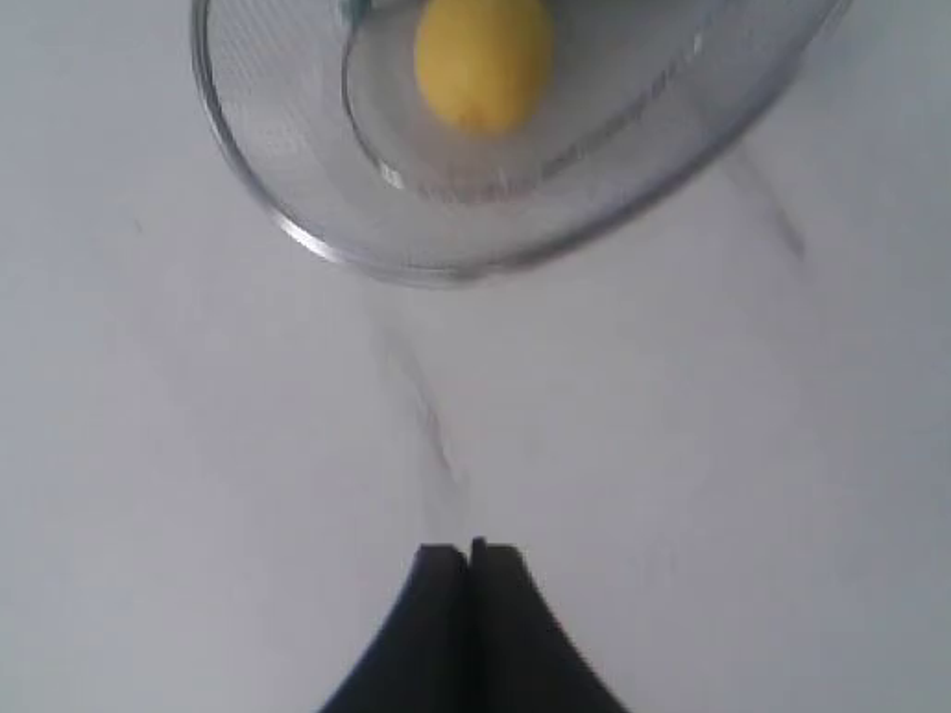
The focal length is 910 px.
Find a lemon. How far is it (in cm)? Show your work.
Position in the image: (484, 30)
Edges: (416, 51), (553, 51)
Span in pixels = 553 − 416 = 137 px
Physical span ≈ 5.5 cm
Depth = focal length × physical span / span in pixels = 910 × 5.5 / 137 = 36.5 cm
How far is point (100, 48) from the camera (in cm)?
42.2
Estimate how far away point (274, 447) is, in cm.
39.5
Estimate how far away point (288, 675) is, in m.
0.379
